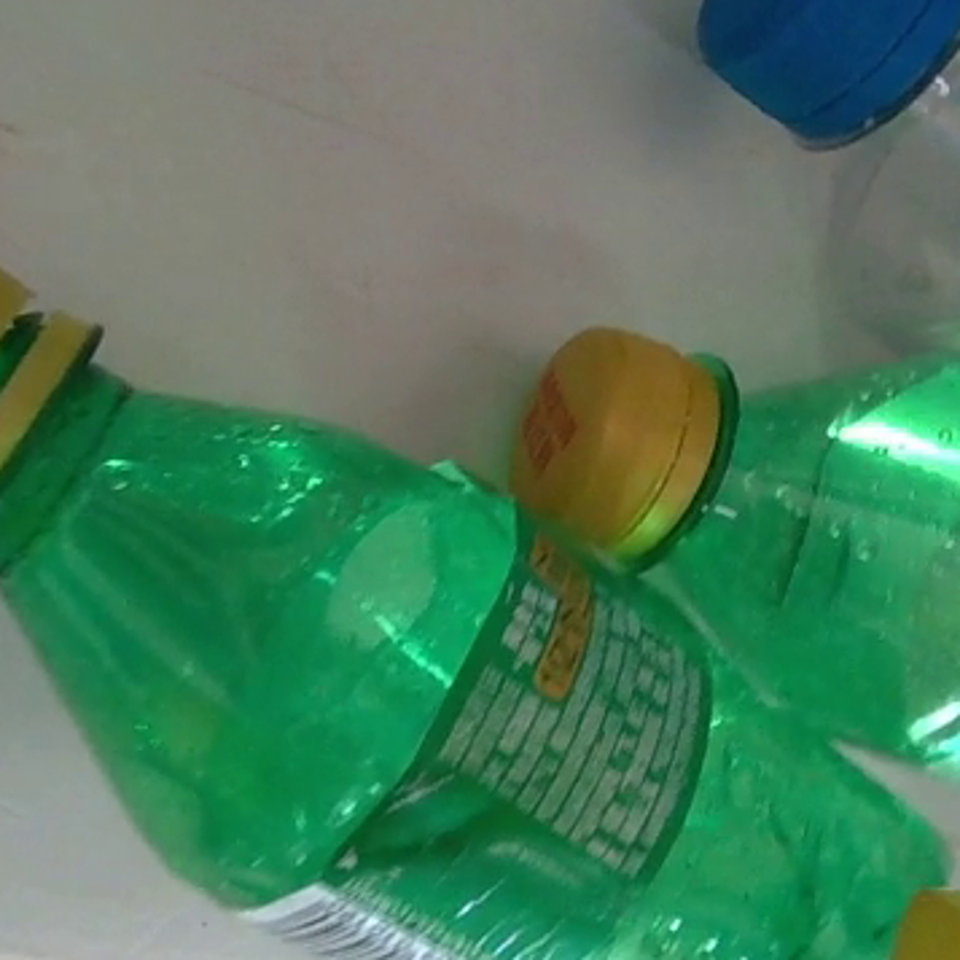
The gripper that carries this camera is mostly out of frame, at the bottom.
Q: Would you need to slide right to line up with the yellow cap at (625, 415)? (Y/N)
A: Y
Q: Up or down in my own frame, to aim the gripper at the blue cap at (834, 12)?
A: up
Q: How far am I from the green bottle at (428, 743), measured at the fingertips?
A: 1.9 cm
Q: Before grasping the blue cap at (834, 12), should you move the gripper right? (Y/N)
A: Y
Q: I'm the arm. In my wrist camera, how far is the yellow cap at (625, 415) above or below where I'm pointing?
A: up by 3.0 cm
